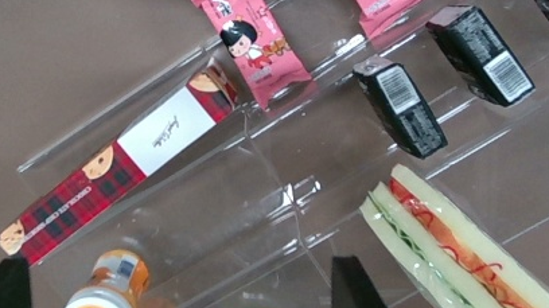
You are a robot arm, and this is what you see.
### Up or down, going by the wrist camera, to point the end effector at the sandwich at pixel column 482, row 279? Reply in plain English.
That's a move down.

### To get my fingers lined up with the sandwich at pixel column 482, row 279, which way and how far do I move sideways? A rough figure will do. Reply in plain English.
It's 17 centimetres right.

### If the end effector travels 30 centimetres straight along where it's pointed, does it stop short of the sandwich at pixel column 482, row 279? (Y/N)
N

